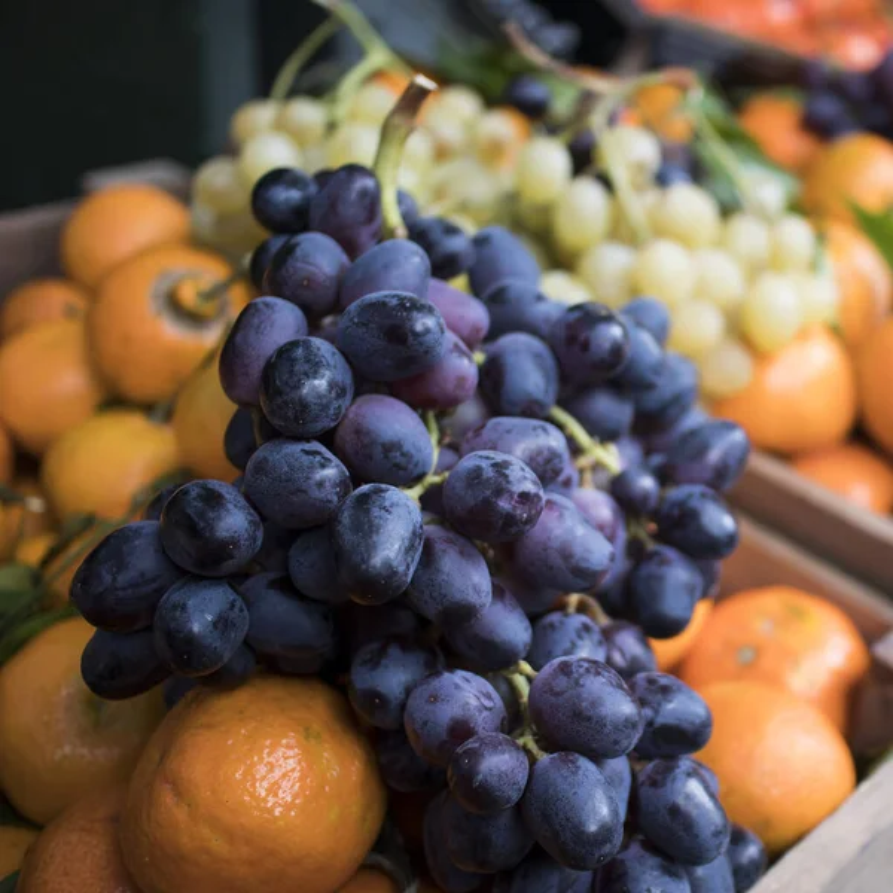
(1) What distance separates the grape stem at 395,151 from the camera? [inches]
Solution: 13.6
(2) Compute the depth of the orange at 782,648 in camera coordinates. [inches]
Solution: 15.8
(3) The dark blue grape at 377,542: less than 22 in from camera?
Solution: Yes
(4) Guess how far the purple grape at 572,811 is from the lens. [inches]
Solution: 10.8
